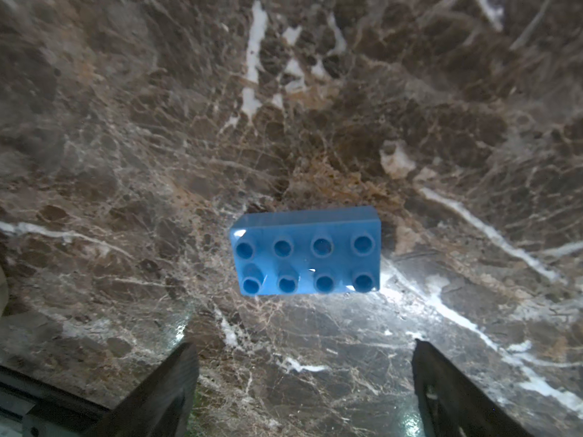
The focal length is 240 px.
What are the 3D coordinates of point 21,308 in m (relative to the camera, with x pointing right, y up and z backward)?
(-0.175, -0.055, -0.168)

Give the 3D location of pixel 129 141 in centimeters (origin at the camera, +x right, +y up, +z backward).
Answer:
(-7.6, 3.4, -12.0)

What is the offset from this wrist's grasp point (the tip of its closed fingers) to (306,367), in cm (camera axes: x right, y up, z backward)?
(0.4, -3.6, -5.5)

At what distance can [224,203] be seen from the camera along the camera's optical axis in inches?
4.86

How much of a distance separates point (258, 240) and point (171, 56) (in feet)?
0.266

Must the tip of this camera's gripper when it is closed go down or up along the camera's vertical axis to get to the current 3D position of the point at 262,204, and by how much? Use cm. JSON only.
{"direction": "up", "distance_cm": 5.7}

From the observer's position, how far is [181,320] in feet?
0.498

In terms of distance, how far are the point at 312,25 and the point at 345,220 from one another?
7.2 cm

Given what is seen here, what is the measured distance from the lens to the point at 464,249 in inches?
4.44

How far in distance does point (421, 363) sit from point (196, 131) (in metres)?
0.128

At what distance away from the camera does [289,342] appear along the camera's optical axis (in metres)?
0.146

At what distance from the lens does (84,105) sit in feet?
0.387

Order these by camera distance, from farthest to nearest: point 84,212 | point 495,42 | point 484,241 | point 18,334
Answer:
point 18,334 > point 84,212 > point 484,241 > point 495,42

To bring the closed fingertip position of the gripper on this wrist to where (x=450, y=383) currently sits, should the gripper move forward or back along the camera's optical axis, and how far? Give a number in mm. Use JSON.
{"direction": "back", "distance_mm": 26}

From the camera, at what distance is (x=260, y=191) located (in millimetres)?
119

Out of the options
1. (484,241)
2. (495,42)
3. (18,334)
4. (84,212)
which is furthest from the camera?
(18,334)

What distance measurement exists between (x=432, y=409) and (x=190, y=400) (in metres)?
0.086

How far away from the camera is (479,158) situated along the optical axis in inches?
3.93

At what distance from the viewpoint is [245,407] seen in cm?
16.9

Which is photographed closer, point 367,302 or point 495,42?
point 495,42

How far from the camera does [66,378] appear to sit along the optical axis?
0.608 ft

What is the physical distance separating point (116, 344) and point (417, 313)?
188 millimetres

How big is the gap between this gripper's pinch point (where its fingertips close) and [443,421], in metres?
0.049

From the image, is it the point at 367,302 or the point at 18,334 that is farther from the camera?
the point at 18,334

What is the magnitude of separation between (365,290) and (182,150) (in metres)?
0.102

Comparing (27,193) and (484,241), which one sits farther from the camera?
(27,193)

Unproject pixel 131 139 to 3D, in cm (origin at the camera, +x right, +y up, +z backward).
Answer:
(-7.5, 3.5, -12.0)
